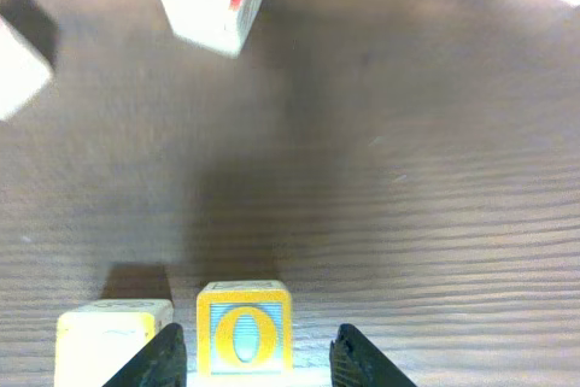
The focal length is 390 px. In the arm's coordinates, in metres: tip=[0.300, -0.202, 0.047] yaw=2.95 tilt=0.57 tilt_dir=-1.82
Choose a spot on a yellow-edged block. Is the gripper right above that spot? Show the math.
Yellow-edged block: at (245, 306)
Where the gripper would land: (248, 326)
Error right in the image ≈ -0.001 m
Error up in the image ≈ 0.006 m
Image right, in the arm's axes = (cos(yaw), sin(yaw)) = (cos(2.95), sin(2.95)) = (-0.982, 0.190)
Image up, in the arm's axes = (-sin(yaw), cos(yaw)) = (-0.190, -0.982)
Move = error right × image right + error up × image up = -0.001 × (-0.982, 0.190) + 0.006 × (-0.190, -0.982) = (0.000, -0.006) m
New position = tip + move = (0.300, -0.202) + (0.000, -0.006) = (0.300, -0.208) m
Distance to move = √(0.000² + (-0.006)²) = 0.006 m
Lined up (within 0.02 m)? 0.006 < 0.02, so yes
